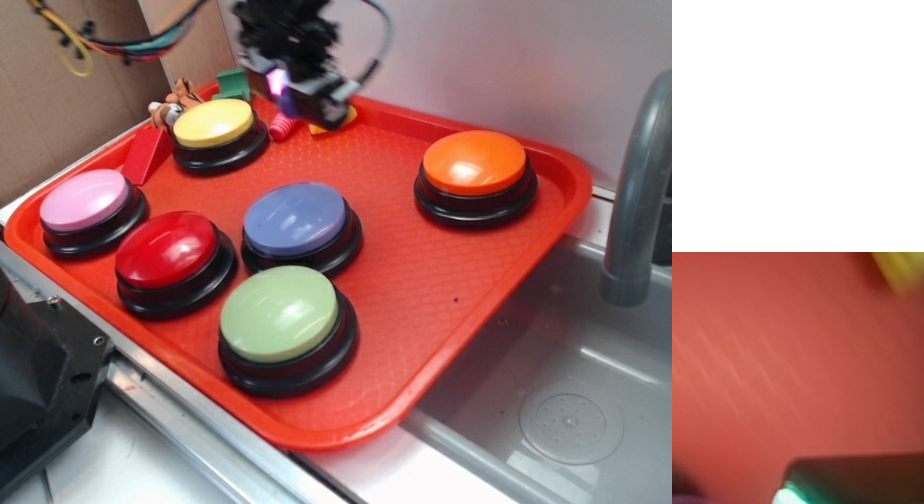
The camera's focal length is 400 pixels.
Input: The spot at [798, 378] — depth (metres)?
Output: 0.157
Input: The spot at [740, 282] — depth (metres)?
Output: 0.153
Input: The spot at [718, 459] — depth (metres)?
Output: 0.146
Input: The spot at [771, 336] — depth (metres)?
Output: 0.155
